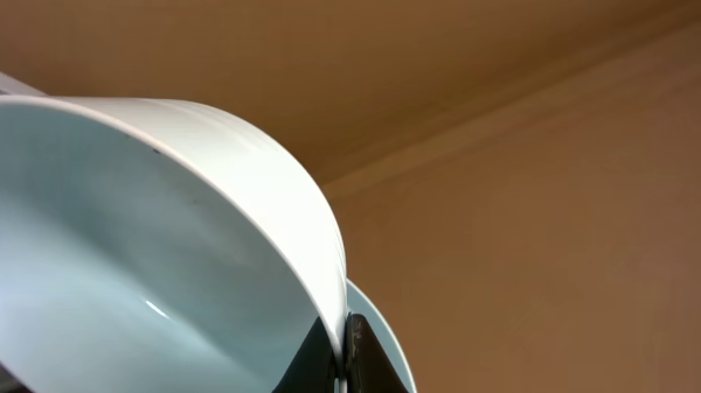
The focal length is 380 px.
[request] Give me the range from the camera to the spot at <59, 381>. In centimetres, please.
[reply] 12.0 centimetres
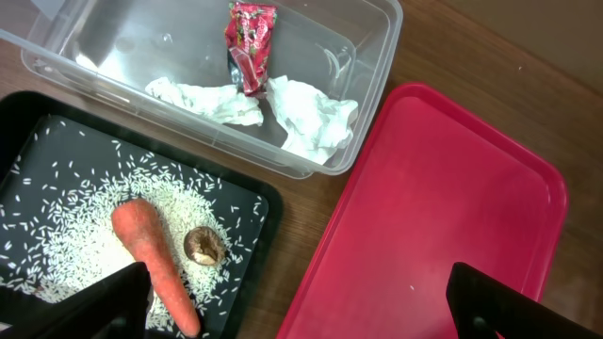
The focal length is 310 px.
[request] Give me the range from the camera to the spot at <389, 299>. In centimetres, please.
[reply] 36.1 centimetres
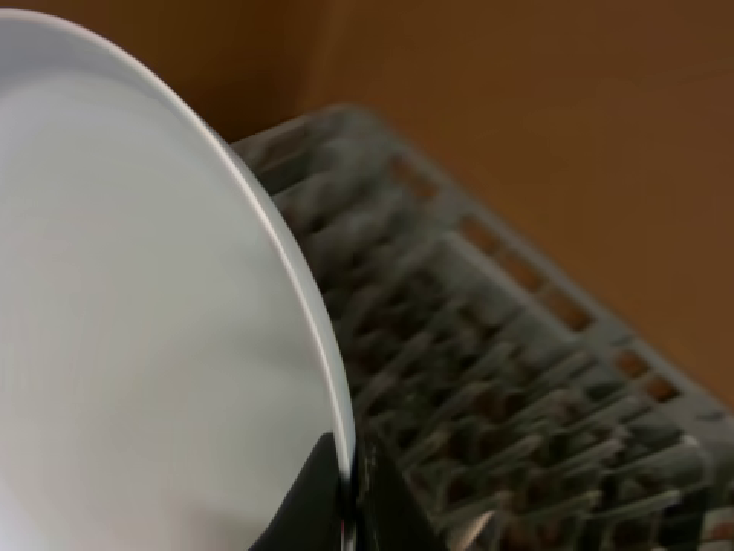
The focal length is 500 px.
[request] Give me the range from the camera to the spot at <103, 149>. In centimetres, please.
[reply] 9.8 centimetres
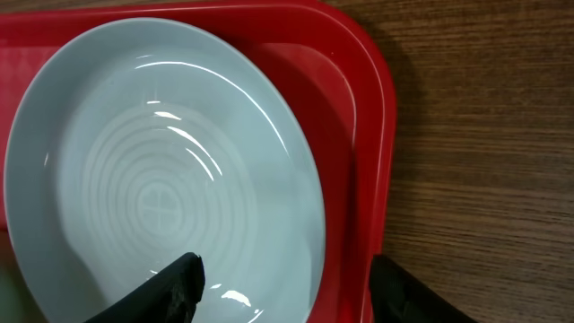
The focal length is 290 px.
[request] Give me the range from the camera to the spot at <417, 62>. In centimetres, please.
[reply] 12.2 centimetres
